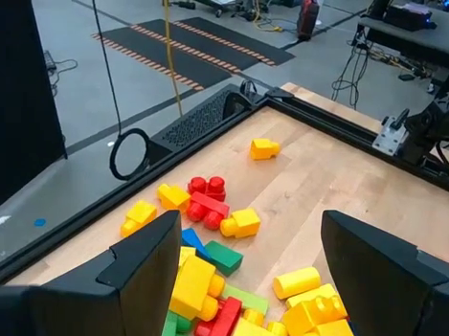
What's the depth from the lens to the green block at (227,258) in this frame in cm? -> 44.0
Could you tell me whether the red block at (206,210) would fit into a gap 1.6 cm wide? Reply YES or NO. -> NO
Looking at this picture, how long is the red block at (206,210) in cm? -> 5.8
